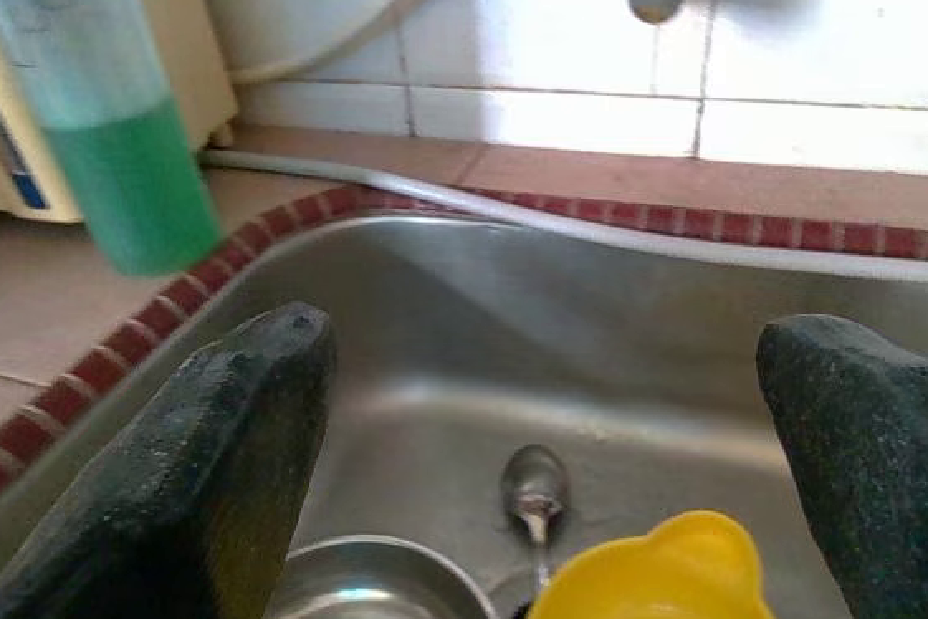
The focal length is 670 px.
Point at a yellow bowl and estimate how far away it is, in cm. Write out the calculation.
Position in the image: (659, 611)
Opposite edges: (536, 602), (763, 602)
Size in the image = 763 - 536 = 227 px
Real size: about 9.7 cm
Depth = focal length * real size / size in the image = 670 * 9.7 / 227 = 28.6 cm
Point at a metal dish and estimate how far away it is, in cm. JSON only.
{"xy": [376, 614], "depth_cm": 34.6}
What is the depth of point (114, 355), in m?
0.296
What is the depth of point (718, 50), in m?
0.369
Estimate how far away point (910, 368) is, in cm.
7.3
